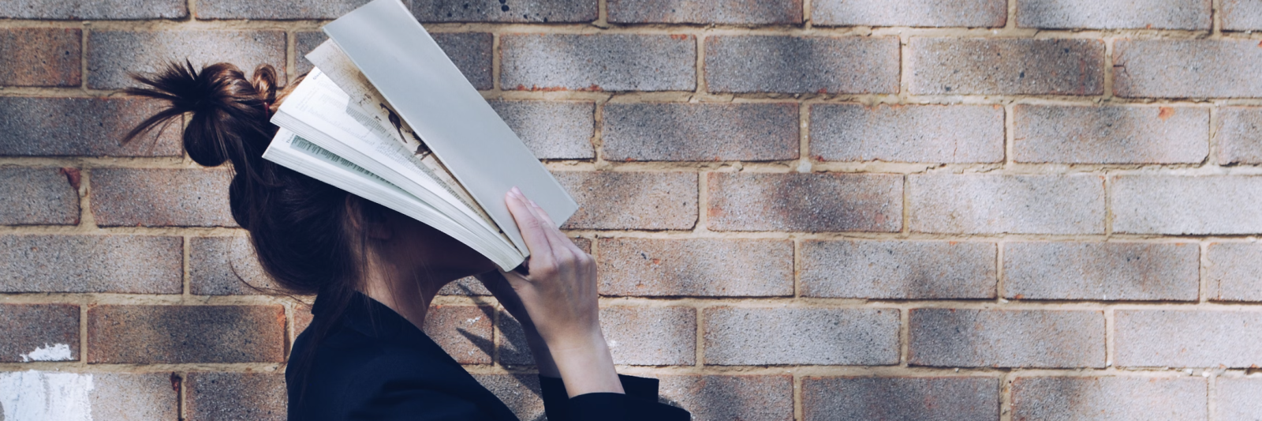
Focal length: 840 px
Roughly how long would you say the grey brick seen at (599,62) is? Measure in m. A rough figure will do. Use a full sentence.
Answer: Measured end to end, the grey brick seen at (599,62) is approximately 0.21 meters.
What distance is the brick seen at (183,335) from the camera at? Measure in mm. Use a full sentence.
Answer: The brick seen at (183,335) lies at roughly 924 millimeters from the camera.
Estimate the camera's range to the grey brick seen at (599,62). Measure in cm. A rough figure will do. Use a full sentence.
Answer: The camera sees the grey brick seen at (599,62) at a depth of 92 centimeters.
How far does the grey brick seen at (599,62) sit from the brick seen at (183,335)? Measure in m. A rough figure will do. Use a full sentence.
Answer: As the crow flies, the brick seen at (183,335) to the grey brick seen at (599,62) is 0.55 meters.
